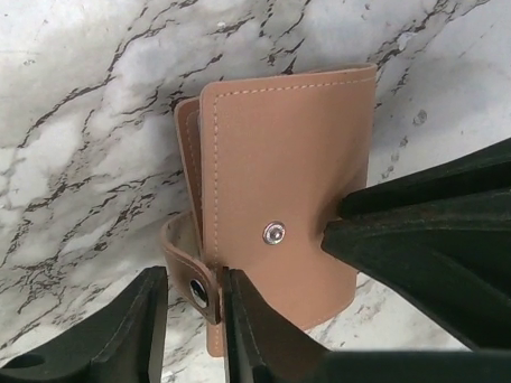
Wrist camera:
The distance from the camera to the brown card holder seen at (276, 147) comes out to 14.1 centimeters.
To be in line with the brown card holder, the fingertips should slide 2.7 centimeters to the right.
